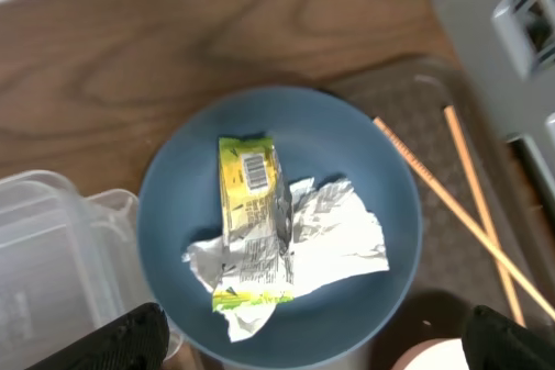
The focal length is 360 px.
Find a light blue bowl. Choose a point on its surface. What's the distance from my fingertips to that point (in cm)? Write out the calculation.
Where the fingertips would meet: pixel (311, 324), depth ≈ 9.5 cm
Light blue bowl: pixel (330, 142), depth ≈ 29.5 cm
Forward = object depth - fingertip depth = 29.5 - 9.5 = 20.0 cm
Right of the fingertips ≈ 1.4 cm
Down from the fingertips ≈ -8.0 cm
Total distance = √(forward² + right² + down²) = √(20.0² + 1.4² + (-8.0)²) = 21.6 cm
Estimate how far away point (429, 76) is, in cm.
33.2
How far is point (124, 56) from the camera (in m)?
0.31
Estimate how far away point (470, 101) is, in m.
0.33
